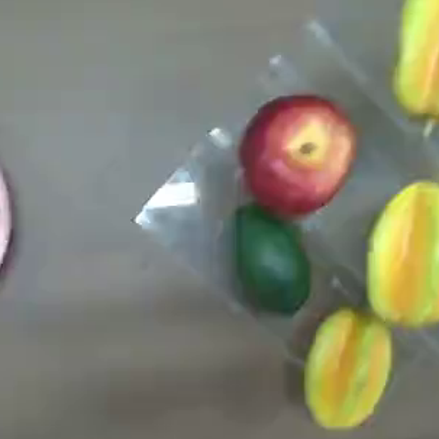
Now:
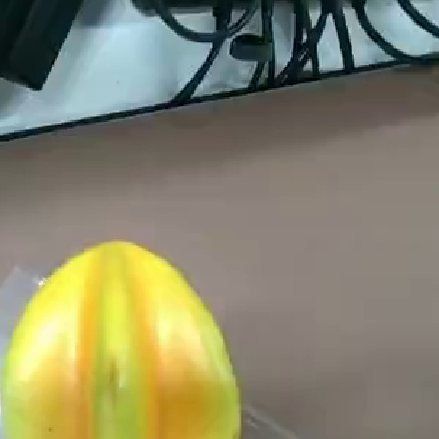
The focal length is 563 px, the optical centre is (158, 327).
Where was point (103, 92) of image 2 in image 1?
out of view
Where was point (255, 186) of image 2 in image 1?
out of view
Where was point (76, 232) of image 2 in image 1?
out of view
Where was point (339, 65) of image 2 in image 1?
out of view
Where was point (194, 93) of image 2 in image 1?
out of view
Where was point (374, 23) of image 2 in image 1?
out of view
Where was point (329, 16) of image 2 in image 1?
out of view
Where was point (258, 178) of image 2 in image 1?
out of view
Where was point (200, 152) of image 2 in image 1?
out of view
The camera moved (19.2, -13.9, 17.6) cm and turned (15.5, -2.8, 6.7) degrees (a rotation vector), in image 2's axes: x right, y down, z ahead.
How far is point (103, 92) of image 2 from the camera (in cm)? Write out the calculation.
Same point in image 1: out of view, so can't triangulate
Estimated depth ≈ 39.6 cm
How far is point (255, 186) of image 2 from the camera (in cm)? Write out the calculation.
Same point in image 1: out of view, so can't triangulate
Estimated depth ≈ 38.5 cm
